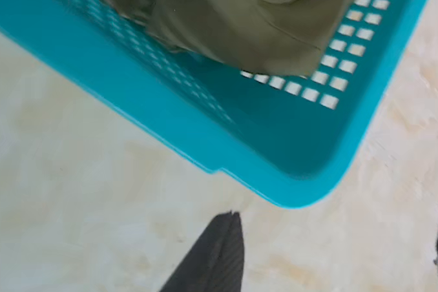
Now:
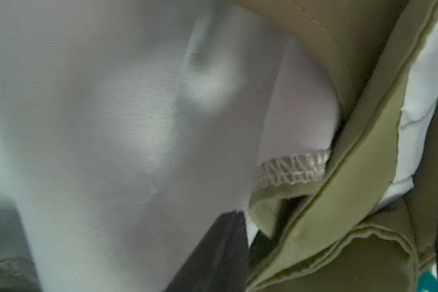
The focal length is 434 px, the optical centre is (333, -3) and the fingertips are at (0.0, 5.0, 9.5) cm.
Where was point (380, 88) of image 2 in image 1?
out of view
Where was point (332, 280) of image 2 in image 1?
[301, 5]
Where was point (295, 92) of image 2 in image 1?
out of view
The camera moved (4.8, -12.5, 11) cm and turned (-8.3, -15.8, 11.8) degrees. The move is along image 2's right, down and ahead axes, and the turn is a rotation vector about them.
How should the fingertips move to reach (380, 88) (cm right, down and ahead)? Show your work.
Same point in image 1: out of view, so can't triangulate
Depth ~ 11.4 cm
Right of the camera ~ 1.2 cm
Down from the camera ~ 2.2 cm
Offset = (right, down, depth) - fingertips = (1.2, 2.2, 11.4) - (0.0, 5.0, 9.5) = (1.2, -2.8, 1.9) cm
Between the fingers? no
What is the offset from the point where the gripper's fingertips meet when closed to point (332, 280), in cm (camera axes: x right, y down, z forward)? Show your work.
Same point in image 1: (301, 5)
Lens distortion: small
With the camera's turn undone = (301, 5) rotated by (8.3, 15.8, -11.8) degrees = (417, -65)
Parallax in y = -65 - 280 = -345 px
Pixels from centre = -65 - (-3) = -62 px
Depth = (focal length * move down - pixels from centre * move ahead) / parallax = (434 * (-12.5) - (-62) * 11) / (-345) = (-5425 - (-682)) / (-345) = -4743 / (-345) = 13.7 cm
Right of the camera ~ 0.0 cm
Down from the camera ~ 8.4 cm
Offset = (right, down, depth) - fingertips = (0.0, 8.4, 13.7) - (0.0, 5.0, 9.5) = (0.0, 3.4, 4.2) cm
Between the fingers? no
